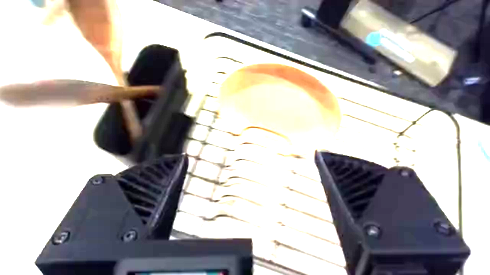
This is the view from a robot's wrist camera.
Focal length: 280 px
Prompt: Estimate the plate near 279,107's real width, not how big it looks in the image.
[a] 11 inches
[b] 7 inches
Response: b

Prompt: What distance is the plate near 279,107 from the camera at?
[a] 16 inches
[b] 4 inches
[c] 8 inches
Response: a

